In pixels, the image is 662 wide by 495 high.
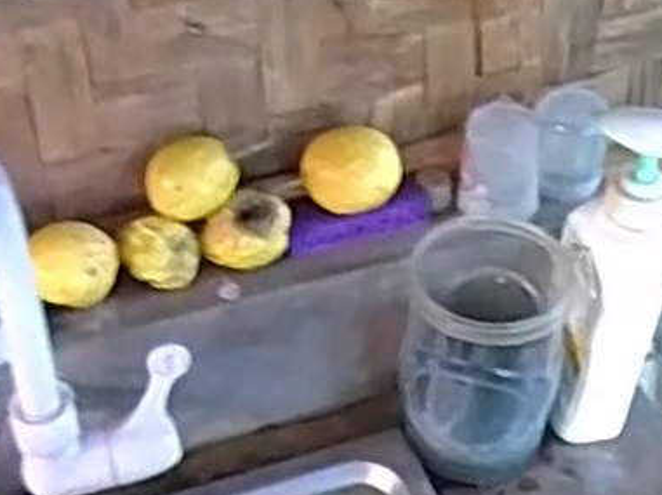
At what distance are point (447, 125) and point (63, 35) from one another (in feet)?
0.868

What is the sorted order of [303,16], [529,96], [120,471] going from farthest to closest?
[529,96] > [303,16] > [120,471]

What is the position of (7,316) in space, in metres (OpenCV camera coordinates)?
(-0.165, 0.035, 0.590)

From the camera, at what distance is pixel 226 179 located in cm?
72.4

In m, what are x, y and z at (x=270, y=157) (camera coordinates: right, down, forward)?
(-0.039, -0.058, 0.757)

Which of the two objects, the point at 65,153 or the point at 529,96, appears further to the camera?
the point at 529,96

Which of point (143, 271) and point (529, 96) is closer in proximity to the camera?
point (143, 271)

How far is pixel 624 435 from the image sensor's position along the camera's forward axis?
2.576ft

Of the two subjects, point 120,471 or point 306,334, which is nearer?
point 120,471

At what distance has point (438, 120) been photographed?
0.796 m

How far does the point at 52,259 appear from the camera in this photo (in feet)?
2.280

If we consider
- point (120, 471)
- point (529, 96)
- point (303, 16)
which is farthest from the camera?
point (529, 96)

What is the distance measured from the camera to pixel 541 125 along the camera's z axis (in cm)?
77.0

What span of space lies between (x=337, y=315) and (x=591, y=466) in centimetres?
19.4

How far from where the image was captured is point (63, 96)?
2.324ft

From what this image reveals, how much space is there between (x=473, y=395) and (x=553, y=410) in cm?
8.4

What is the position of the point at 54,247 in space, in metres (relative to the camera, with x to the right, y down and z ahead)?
(-0.167, 0.000, 0.700)

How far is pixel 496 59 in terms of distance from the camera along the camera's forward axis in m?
0.785

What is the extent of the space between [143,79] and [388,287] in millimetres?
202

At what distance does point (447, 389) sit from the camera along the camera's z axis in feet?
2.399

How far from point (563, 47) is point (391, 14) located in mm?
129

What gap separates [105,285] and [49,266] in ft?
0.118

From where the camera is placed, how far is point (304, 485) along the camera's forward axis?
0.752 m
